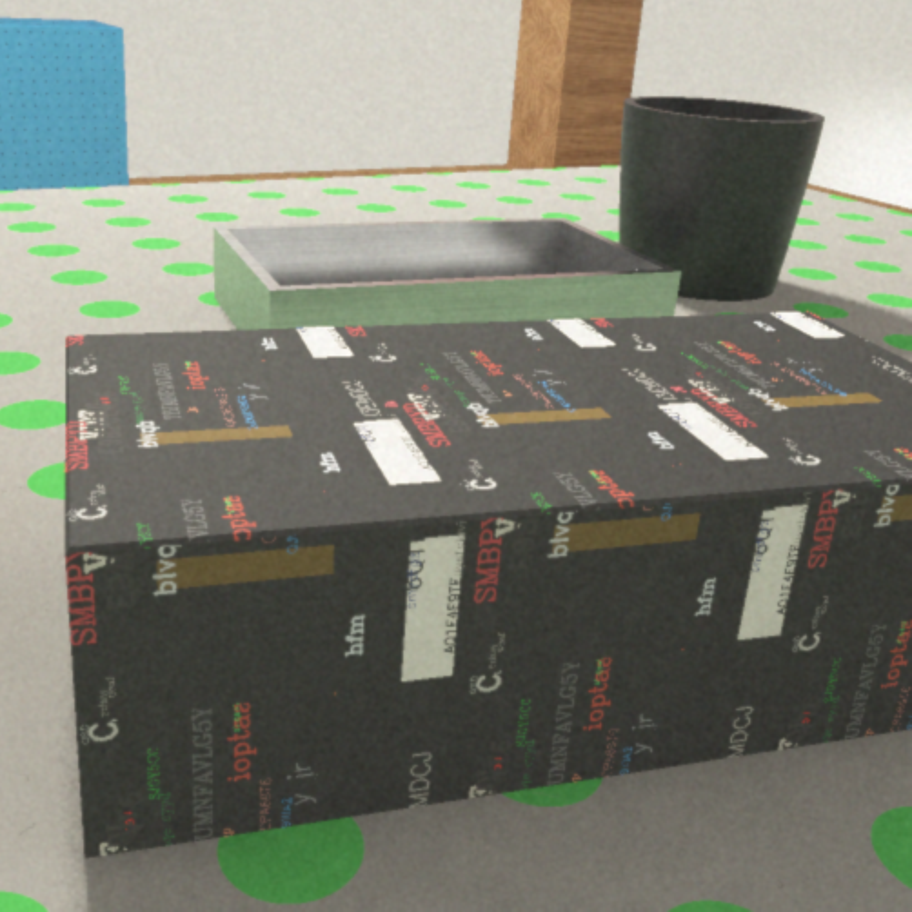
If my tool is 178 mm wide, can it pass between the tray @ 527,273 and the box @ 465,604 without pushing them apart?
no
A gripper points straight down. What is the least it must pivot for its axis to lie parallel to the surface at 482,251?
0 deg
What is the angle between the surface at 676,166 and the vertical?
5 deg
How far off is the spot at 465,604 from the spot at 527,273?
362 mm
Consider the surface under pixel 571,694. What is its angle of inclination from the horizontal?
90 deg
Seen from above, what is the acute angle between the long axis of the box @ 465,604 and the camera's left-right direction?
18 deg
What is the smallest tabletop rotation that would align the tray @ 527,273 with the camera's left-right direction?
23 deg
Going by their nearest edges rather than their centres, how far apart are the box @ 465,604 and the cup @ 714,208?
212 mm
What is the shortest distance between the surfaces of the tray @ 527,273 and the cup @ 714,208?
32 mm
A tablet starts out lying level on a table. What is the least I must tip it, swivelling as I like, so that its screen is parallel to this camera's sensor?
66 deg
